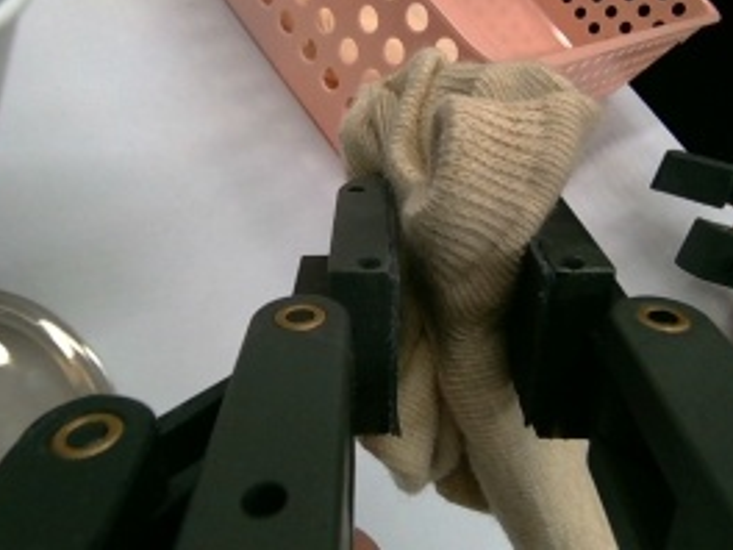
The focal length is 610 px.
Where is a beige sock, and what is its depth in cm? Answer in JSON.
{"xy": [459, 204], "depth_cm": 8.7}
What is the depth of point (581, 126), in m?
0.090
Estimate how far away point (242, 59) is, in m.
0.247
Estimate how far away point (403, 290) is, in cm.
9.8
